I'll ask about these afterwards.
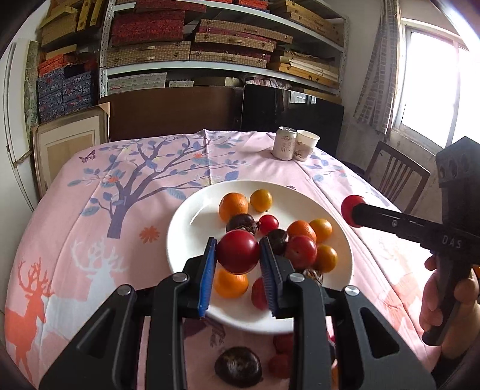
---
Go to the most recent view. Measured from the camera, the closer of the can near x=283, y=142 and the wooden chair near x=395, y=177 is the can.
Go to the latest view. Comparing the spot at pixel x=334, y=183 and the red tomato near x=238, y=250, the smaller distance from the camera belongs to the red tomato near x=238, y=250.
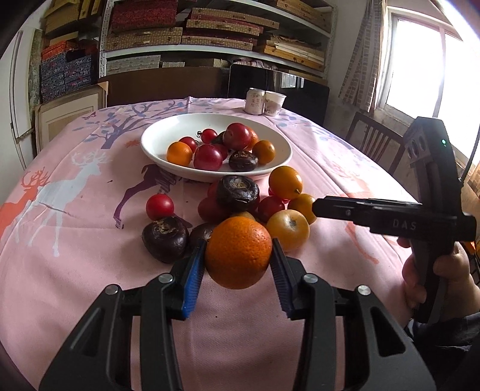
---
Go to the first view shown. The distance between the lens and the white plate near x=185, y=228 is 0.24 m.
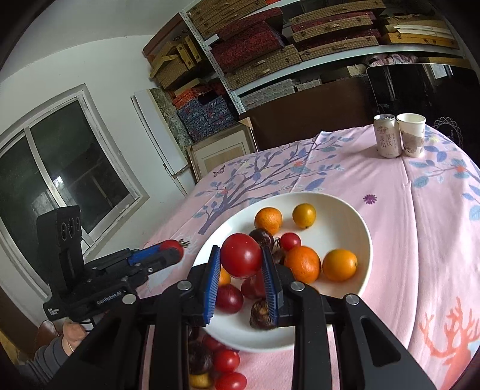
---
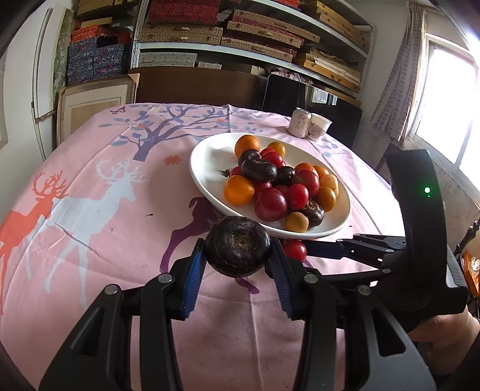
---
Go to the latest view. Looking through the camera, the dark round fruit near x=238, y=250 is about 0.11 m away.
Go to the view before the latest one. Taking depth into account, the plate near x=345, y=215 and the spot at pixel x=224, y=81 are 1.30 m apart.
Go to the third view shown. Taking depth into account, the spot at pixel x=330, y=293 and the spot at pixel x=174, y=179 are 1.55 m apart.
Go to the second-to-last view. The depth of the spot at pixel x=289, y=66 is 0.88 m.
